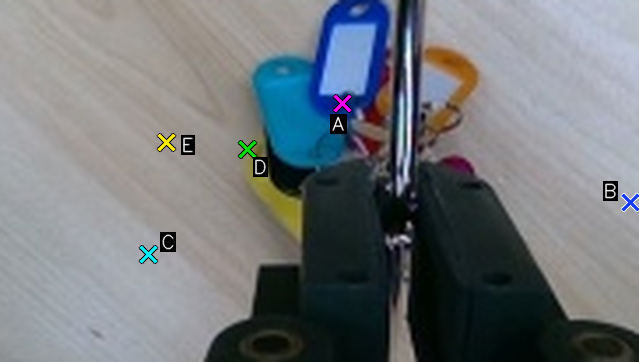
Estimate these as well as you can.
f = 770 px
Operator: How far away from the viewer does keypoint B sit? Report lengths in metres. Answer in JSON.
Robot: {"estimate_m": 0.260}
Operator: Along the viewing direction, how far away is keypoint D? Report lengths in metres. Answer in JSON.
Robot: {"estimate_m": 0.251}
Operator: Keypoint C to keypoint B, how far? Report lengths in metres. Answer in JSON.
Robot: {"estimate_m": 0.163}
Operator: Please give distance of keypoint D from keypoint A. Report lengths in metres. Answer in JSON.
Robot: {"estimate_m": 0.036}
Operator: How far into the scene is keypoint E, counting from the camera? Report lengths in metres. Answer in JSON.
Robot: {"estimate_m": 0.249}
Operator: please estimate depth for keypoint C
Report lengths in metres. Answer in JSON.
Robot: {"estimate_m": 0.250}
